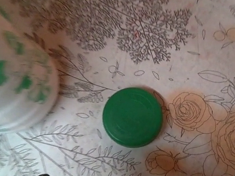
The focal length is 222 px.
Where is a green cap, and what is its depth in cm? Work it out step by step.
Location: (133, 117)
Edge pixels: (102, 118), (163, 118)
Size in pixels = 163 - 102 = 61 px
True size ≈ 4.0 cm
Depth = focal length * true size / size in pixels = 222 * 4.0 / 61 = 14.6 cm
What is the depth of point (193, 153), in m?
0.146
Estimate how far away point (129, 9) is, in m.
0.172
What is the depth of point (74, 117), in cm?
15.7
